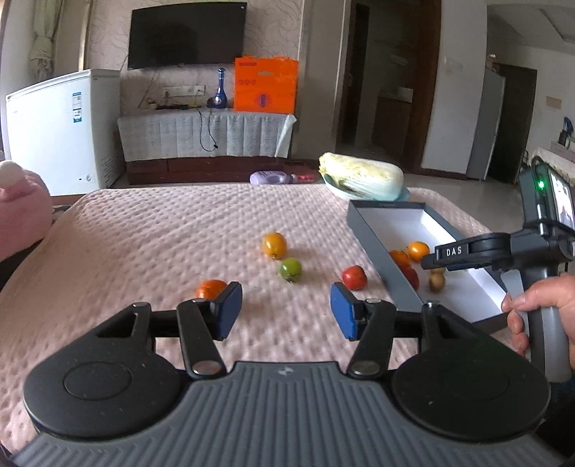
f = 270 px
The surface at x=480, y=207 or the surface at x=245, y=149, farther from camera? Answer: the surface at x=480, y=207
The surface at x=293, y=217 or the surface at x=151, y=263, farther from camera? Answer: the surface at x=293, y=217
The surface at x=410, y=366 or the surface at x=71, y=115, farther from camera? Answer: the surface at x=71, y=115
